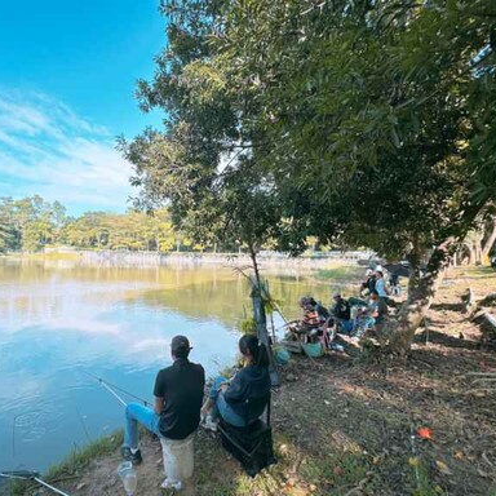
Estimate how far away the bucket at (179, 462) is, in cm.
257.2
